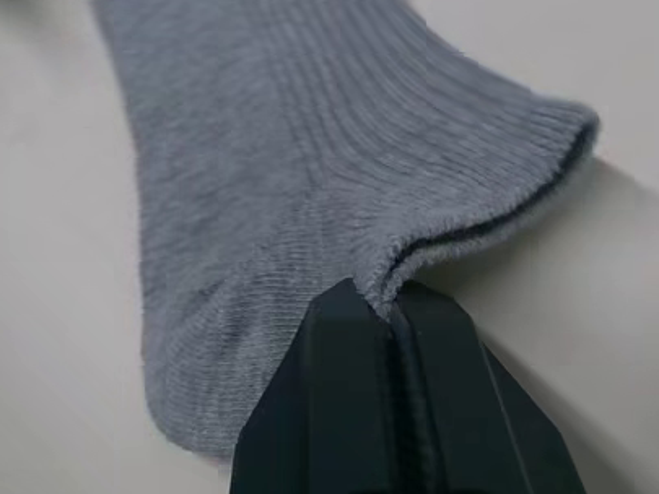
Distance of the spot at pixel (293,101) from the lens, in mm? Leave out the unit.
136
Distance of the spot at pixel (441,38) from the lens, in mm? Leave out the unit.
132
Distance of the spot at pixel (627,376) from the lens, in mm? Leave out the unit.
105
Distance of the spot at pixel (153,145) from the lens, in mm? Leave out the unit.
149
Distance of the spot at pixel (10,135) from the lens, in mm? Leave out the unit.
182
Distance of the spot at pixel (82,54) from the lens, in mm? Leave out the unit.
188
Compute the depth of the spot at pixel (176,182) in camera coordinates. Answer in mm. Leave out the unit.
139
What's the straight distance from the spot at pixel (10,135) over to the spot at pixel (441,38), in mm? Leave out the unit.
127
